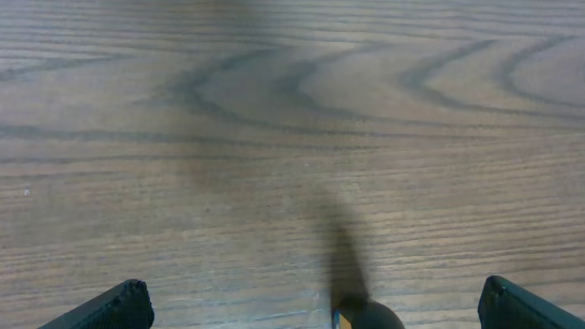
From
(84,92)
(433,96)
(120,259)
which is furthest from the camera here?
(433,96)

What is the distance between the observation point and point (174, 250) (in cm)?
26.3

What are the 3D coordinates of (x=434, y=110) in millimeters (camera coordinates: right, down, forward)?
(129, -48, 311)

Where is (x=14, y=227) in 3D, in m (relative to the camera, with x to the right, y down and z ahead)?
(-0.203, 0.046, 0.259)

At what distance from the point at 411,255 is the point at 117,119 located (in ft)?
0.859

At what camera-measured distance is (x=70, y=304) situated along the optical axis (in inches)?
9.78

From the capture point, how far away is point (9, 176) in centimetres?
26.8

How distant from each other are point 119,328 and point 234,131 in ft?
0.719

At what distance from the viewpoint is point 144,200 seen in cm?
27.0

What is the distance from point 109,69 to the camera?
0.296 meters

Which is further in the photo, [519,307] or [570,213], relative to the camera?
[570,213]

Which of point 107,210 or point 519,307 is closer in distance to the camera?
point 519,307

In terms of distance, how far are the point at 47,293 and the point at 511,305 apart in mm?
289

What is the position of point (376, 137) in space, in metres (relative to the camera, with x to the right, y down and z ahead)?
(0.073, -0.023, 0.299)

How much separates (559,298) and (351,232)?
18.6 centimetres

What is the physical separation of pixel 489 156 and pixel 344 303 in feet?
0.598

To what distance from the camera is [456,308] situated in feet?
0.882

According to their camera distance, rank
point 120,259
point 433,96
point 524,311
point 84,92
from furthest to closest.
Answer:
point 433,96, point 84,92, point 120,259, point 524,311

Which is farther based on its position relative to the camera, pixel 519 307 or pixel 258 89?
pixel 258 89

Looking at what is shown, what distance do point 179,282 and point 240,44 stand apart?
8.03 inches

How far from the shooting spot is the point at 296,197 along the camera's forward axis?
0.281 m

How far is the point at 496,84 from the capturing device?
1.062ft

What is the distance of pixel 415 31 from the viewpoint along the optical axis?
0.331 metres
